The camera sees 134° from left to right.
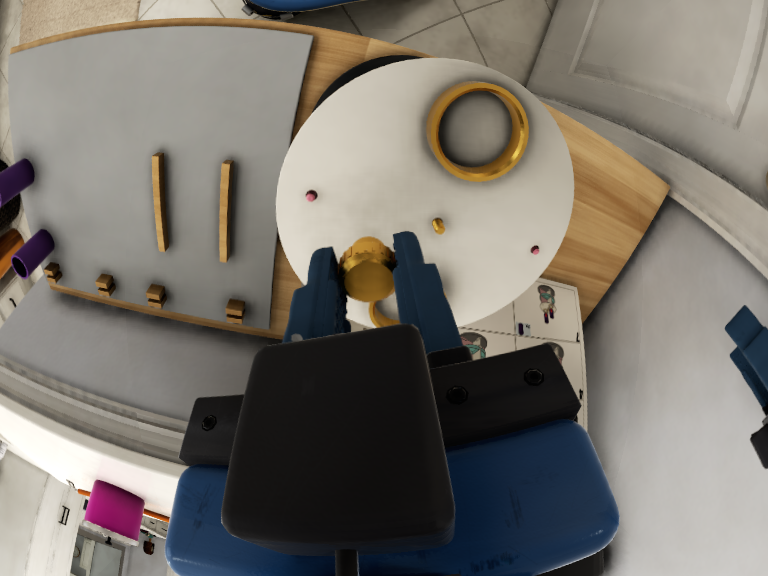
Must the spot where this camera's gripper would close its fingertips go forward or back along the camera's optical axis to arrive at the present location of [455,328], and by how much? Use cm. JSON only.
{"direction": "back", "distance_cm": 6.2}

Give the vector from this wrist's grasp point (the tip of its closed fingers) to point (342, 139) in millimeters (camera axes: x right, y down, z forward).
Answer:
(-14, -65, -1)

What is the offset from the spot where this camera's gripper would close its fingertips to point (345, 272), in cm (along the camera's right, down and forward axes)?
(-0.9, 0.5, -1.5)

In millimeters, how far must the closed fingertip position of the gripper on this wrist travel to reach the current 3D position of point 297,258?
63

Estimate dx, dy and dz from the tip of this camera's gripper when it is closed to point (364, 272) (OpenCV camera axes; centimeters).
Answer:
(-0.1, 0.5, -1.5)

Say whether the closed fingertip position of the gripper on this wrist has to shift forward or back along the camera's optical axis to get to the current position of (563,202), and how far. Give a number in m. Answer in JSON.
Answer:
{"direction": "forward", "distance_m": 0.029}

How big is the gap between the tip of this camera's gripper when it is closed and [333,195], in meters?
0.048

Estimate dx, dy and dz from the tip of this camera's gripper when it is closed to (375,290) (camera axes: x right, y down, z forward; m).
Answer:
(0.004, 0.013, -0.009)

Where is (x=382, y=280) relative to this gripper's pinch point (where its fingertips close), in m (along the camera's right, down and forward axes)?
(0.007, 0.008, -0.012)

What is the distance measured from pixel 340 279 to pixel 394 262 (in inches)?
1.00

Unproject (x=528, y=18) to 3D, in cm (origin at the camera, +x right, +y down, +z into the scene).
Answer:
(50.5, -94.2, 80.0)

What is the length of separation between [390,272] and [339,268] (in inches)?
0.89

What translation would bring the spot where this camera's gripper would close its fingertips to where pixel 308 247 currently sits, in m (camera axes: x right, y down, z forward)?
(-0.039, -0.013, 0.038)

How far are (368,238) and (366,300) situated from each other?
0.031 meters

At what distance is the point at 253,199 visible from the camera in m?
0.347

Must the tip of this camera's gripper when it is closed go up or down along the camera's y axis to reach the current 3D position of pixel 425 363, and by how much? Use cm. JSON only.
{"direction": "down", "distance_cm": 2.3}

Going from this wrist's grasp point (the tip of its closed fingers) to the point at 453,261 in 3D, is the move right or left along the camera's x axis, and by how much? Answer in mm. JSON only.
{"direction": "right", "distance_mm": 53}

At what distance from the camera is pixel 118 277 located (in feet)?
1.280

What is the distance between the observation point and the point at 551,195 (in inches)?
7.23

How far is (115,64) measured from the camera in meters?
0.215
